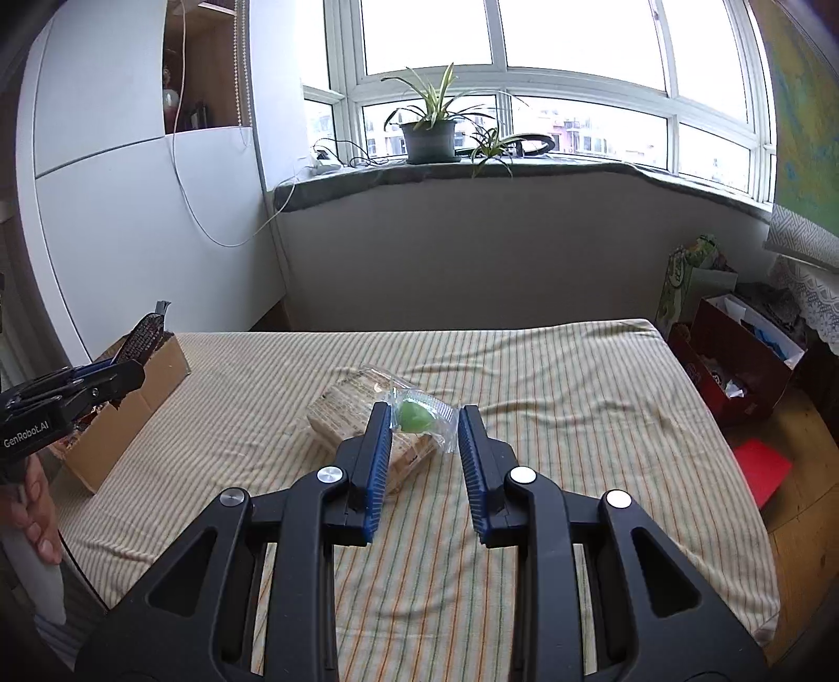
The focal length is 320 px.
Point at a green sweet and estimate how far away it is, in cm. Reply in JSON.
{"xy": [415, 417], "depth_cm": 12.5}
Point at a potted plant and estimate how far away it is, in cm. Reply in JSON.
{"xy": [429, 138], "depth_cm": 69.8}
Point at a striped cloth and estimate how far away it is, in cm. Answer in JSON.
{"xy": [595, 406], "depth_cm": 27.4}
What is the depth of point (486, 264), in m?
0.76
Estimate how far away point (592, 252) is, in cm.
69.9
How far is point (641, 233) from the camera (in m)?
0.65
